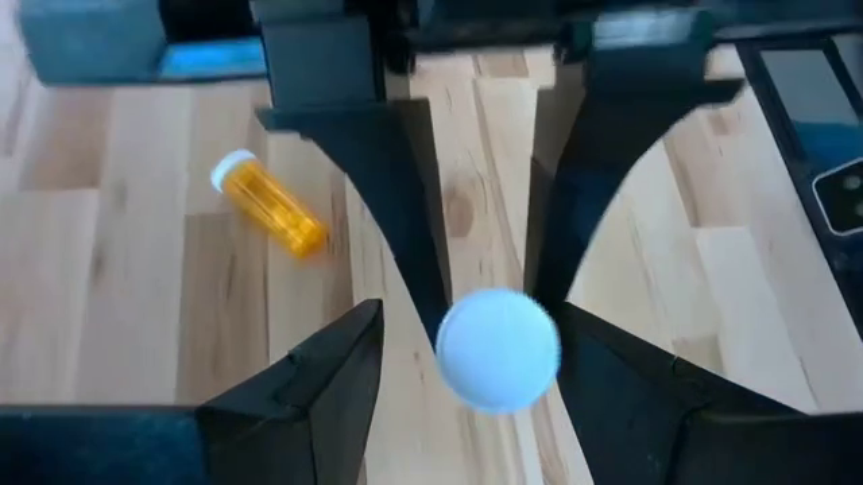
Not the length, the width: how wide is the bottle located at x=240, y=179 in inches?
Width-wise, the bottle located at x=240, y=179 comes in at 0.9 in.
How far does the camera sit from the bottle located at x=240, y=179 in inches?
Along the camera's viewing axis, the bottle located at x=240, y=179 is 8.9 in out.
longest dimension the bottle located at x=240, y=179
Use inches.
Physically, the bottle located at x=240, y=179 is about 2.6 in in length.
